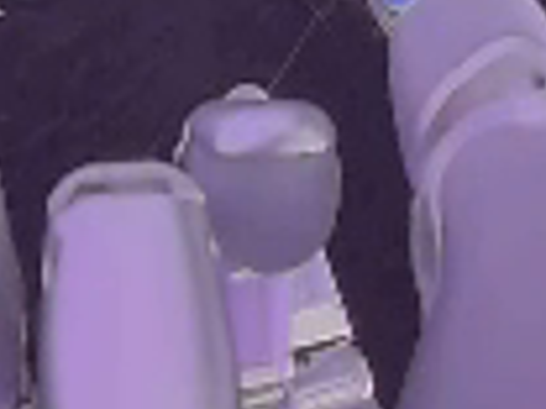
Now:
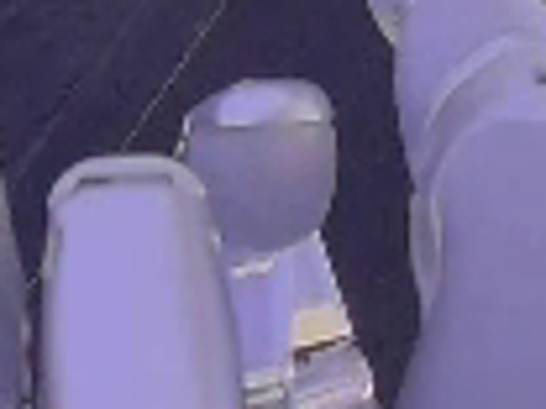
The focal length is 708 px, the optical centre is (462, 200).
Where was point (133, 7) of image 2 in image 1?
[170, 120]
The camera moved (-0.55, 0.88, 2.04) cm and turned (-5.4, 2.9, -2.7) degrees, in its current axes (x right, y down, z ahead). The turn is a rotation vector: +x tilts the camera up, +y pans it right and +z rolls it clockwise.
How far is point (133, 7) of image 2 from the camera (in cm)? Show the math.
Match in image 1: (170, 120)
Lens distortion: too large to triangulate
Depth by eye: about 74.6 cm
